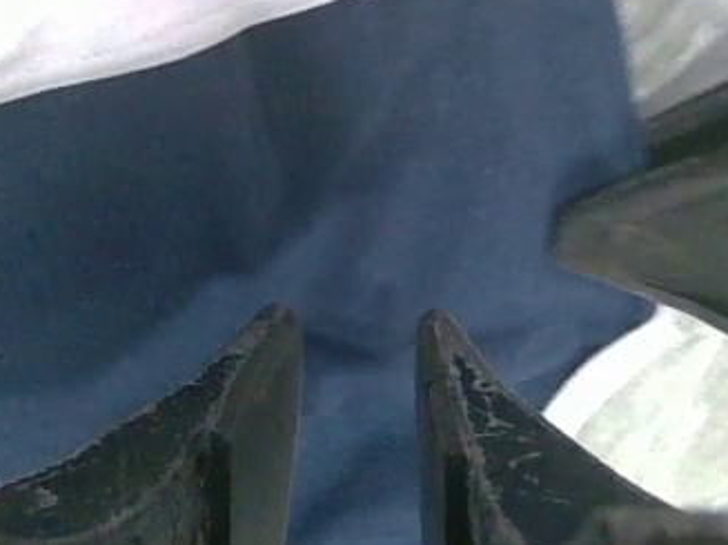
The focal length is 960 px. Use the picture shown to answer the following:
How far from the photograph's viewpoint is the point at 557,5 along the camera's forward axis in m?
0.170

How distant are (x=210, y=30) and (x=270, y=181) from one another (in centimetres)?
3.0

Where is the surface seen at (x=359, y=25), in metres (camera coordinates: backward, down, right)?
(-0.156, -0.041, -0.001)

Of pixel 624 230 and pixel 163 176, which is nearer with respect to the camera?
pixel 163 176

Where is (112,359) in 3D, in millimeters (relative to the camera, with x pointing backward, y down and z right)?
(-160, 14, -41)

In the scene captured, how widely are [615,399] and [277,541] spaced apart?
0.145m

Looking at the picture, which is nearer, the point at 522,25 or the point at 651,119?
the point at 522,25

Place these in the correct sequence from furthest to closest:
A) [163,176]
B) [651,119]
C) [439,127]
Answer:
[651,119], [439,127], [163,176]

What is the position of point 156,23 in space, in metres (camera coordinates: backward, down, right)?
(-0.137, -0.036, -0.030)

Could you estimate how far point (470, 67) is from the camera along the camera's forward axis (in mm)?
168

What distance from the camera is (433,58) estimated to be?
0.165 metres

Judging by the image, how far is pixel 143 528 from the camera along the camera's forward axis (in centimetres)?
6.7

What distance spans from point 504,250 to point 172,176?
2.80 inches

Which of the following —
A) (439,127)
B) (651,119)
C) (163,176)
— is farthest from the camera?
(651,119)

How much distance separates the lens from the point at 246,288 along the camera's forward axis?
168 millimetres

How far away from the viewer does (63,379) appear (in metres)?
0.157

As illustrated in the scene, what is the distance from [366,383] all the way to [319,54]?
2.68 inches

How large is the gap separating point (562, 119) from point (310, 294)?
0.058 meters

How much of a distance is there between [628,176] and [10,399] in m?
0.120

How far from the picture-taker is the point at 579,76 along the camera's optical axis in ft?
0.586

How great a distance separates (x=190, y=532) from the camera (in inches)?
3.04

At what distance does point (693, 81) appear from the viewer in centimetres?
21.2

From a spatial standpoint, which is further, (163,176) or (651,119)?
(651,119)
